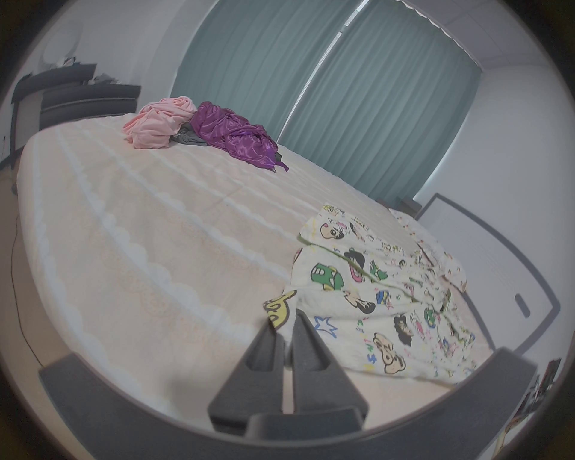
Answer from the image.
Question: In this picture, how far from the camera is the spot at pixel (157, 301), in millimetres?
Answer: Its depth is about 86 mm.

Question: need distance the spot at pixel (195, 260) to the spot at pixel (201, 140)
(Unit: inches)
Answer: Straight line: 16.8 in.

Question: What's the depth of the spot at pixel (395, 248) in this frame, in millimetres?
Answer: Roughly 388 mm from the viewpoint.

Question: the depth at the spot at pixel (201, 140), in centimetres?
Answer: 38.5 cm, roughly.

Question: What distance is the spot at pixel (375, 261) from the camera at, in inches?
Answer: Somewhere near 9.7 in.

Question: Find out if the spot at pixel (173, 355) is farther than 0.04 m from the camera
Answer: Yes

